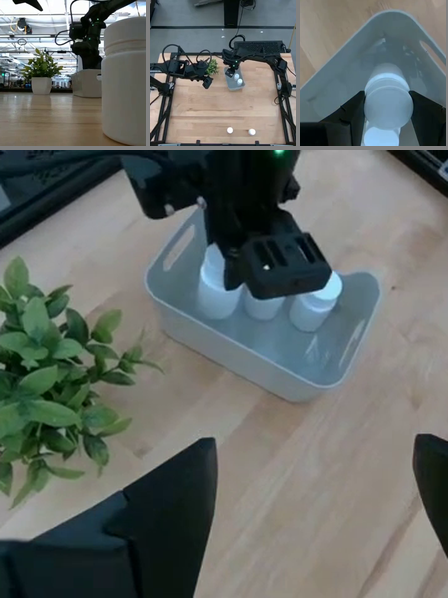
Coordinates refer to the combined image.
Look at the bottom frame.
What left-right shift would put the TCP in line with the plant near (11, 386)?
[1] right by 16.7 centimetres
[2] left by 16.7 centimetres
2
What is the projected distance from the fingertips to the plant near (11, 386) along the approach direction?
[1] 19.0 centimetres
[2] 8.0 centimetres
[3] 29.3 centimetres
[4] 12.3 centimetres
4
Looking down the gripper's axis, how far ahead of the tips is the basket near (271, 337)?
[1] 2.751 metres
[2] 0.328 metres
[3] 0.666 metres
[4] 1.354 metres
2
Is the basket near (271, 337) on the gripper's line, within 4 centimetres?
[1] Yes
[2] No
2
